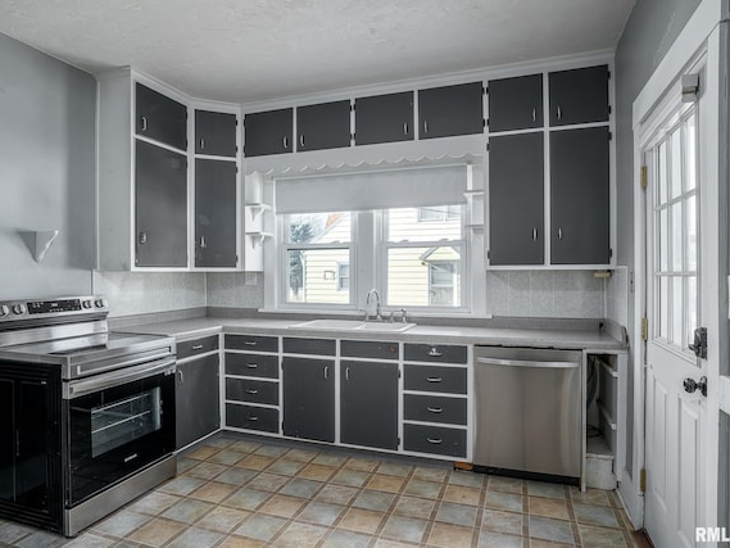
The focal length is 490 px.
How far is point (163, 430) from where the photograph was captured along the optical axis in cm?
303

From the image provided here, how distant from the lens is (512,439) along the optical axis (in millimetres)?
3138

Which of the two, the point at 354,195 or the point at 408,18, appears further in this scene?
the point at 354,195

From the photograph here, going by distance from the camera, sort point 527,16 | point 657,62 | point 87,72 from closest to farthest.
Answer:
point 657,62, point 527,16, point 87,72

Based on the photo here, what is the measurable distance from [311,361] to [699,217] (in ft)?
8.41

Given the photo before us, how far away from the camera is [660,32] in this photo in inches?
86.0

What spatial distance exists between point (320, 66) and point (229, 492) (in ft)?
9.38

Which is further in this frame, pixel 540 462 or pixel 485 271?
pixel 485 271

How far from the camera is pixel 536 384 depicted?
10.1 ft

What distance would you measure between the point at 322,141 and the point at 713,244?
9.51ft

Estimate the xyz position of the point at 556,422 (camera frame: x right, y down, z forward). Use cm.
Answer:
(117, 91, 305)

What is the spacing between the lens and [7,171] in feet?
9.27

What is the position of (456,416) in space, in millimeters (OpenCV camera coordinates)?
(603, 947, 3274)

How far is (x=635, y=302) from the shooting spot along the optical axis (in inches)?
105

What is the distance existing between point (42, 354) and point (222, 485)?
1.33m

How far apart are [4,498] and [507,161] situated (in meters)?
3.67

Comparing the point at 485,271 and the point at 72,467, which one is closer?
the point at 72,467

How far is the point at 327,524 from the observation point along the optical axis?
2.59m

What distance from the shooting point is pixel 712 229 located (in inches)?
62.1

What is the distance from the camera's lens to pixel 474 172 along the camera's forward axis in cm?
374

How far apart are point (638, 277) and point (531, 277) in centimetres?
105

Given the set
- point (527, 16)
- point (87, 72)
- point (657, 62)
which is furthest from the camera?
point (87, 72)

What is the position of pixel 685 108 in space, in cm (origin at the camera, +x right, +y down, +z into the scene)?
(124, -64, 195)
